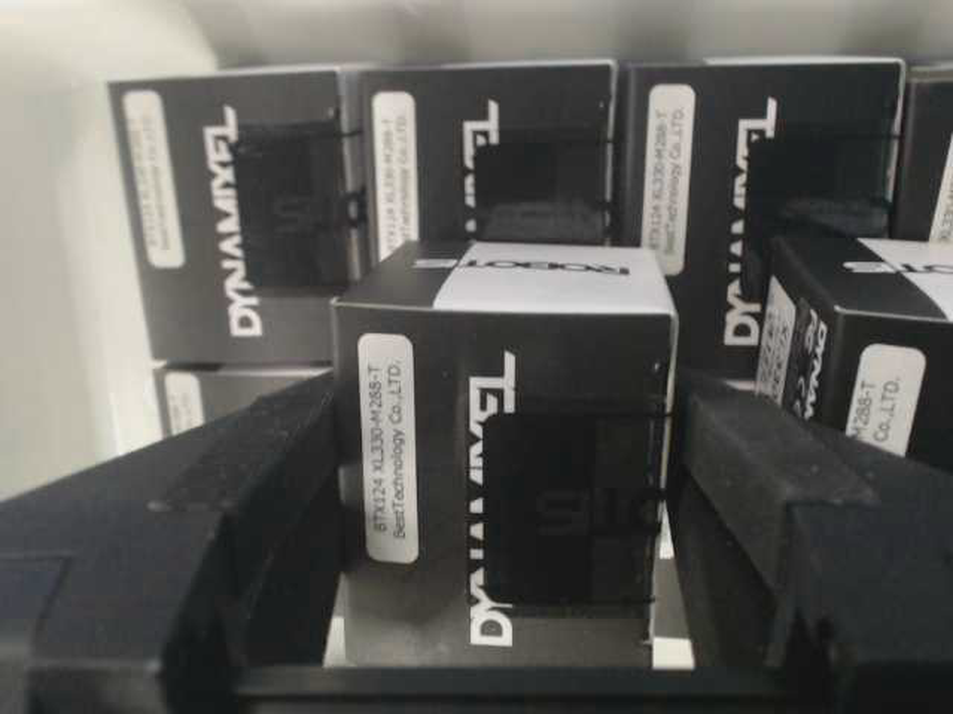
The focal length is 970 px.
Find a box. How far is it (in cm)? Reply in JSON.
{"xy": [243, 167], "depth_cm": 17.5}
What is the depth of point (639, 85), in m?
0.17
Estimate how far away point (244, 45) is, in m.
0.20
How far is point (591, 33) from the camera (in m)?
0.19
